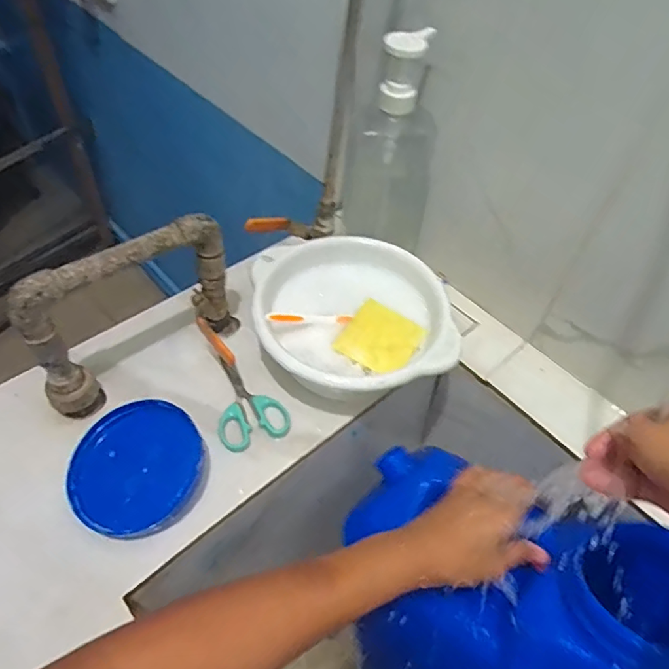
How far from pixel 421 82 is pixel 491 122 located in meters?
0.090

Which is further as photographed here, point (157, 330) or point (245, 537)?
point (157, 330)

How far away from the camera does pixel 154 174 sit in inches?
59.37

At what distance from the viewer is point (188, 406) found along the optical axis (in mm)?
527

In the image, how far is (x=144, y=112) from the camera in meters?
1.343

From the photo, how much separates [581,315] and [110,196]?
4.703ft

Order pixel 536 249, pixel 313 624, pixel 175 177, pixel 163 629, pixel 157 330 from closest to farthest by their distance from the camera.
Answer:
pixel 163 629 → pixel 313 624 → pixel 536 249 → pixel 157 330 → pixel 175 177

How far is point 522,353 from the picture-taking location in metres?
0.620

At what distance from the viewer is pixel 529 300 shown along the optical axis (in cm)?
59.5

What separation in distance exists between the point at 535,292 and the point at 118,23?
3.450 ft

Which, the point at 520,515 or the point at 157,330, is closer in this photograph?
the point at 520,515

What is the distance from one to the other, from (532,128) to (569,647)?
1.419 ft

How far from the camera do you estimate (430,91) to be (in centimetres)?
54.9

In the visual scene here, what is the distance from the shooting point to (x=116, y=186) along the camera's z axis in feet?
5.053

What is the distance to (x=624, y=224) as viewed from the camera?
0.471 metres

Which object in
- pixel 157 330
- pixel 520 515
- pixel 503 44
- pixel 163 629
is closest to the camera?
pixel 163 629

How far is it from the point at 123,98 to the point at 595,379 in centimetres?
126.9

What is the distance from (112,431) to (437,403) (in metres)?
0.389

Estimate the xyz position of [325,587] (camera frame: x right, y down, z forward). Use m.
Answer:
(-0.006, 0.170, 0.352)

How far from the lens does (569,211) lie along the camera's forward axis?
1.659ft

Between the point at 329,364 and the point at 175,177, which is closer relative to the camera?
the point at 329,364

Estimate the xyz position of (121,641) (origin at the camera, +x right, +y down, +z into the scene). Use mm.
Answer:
(-117, 169, 288)

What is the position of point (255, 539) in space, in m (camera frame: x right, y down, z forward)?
(-0.080, 0.208, 0.533)
